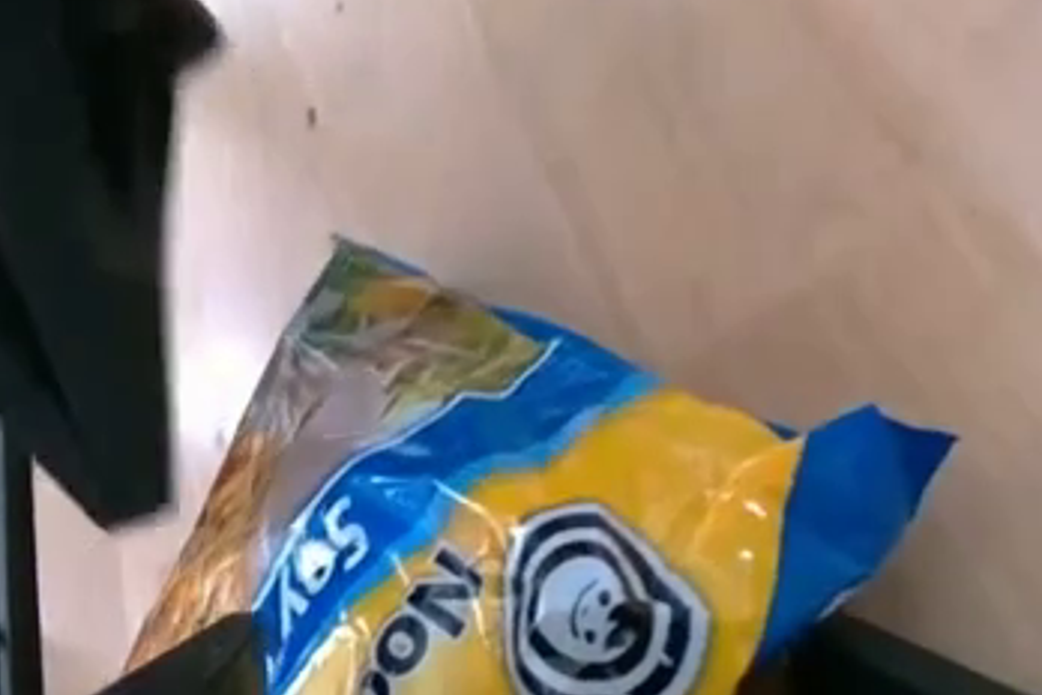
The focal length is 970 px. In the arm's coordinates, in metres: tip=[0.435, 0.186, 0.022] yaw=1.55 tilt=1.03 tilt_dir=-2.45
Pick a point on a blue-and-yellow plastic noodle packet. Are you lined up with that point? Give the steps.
Blue-and-yellow plastic noodle packet: pixel (525, 540)
Spot straight below the gripper: (538, 659)
Offset right in the picture ≈ 0.010 m
Offset up in the picture ≈ 0.009 m
Picture right, in the arm's axes = (cos(yaw), sin(yaw)) = (cos(1.55), sin(1.55)) = (0.021, 1.000)
Picture up, in the arm's axes = (-sin(yaw), cos(yaw)) = (-1.000, 0.021)
Move = offset right × picture right + offset up × picture up = 0.010 × (0.021, 1.000) + 0.009 × (-1.000, 0.021) = (-0.009, 0.010) m
Target = tip + move = (0.435, 0.186) + (-0.009, 0.010) = (0.426, 0.196) m
Distance to move = √((-0.009)² + 0.010²) = 0.013 m
Lined up (within 0.02 m)? 0.013 < 0.02, so yes
